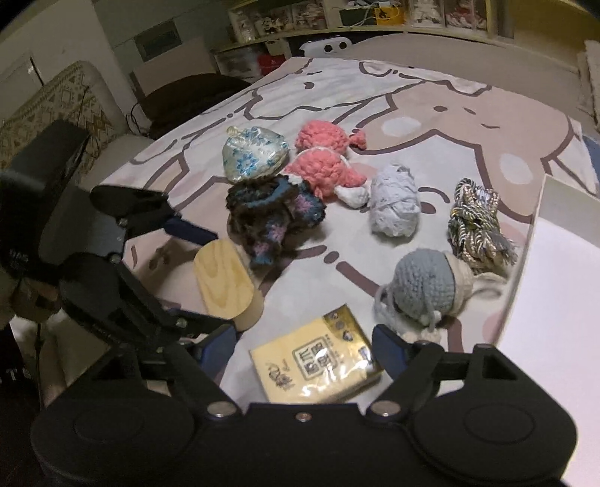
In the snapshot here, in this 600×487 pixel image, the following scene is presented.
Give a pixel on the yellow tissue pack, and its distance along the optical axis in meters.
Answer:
[316,357], 0.166 meters

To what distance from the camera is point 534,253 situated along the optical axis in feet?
0.618

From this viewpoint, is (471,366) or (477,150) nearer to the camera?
(471,366)

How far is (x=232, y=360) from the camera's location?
7.97 inches

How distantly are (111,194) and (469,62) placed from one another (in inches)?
32.25

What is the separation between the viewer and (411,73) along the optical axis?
454 mm

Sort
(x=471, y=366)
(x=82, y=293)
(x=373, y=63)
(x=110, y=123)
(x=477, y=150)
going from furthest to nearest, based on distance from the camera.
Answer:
(x=110, y=123) > (x=373, y=63) > (x=477, y=150) > (x=82, y=293) > (x=471, y=366)

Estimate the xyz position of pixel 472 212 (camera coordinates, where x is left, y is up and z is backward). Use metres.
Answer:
(-0.140, 0.040, -0.203)

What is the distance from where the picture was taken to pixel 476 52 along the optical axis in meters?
0.544

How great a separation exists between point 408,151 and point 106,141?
4.834 ft

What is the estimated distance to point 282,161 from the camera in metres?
0.330

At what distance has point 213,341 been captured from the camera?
4.35 inches

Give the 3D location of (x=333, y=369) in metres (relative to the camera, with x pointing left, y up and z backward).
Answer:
(-0.017, -0.066, -0.159)

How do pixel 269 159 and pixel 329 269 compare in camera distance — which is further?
pixel 269 159

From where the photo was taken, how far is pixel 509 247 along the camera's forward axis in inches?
6.76

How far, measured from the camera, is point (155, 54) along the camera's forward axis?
1.463 m

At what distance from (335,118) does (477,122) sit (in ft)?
0.728

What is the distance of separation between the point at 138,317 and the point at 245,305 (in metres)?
0.082
